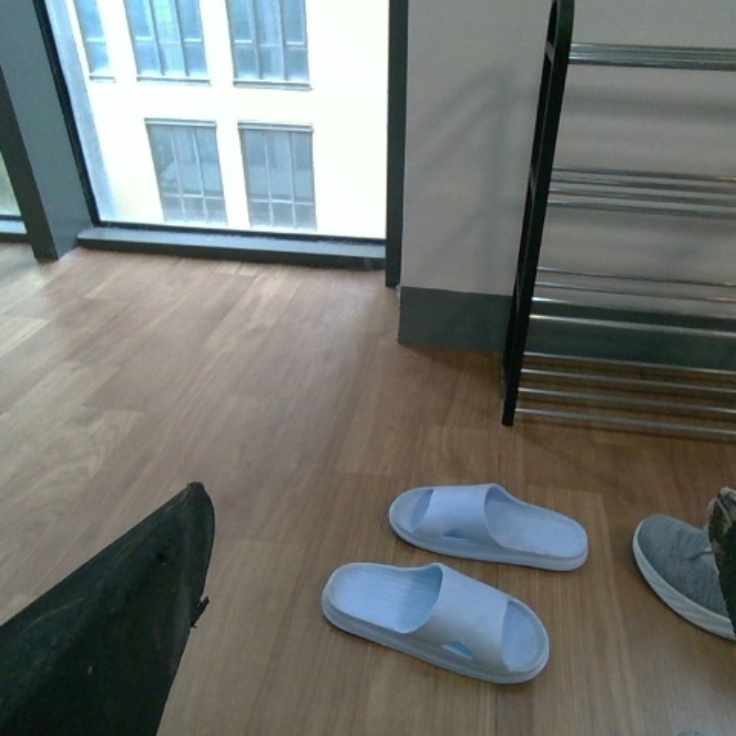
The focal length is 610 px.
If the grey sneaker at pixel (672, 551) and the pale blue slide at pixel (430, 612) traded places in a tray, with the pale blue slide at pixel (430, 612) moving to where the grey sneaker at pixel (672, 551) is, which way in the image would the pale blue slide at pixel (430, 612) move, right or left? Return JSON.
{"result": "right"}
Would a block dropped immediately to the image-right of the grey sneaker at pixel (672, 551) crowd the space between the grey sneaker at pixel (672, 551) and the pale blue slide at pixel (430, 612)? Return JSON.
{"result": "no"}
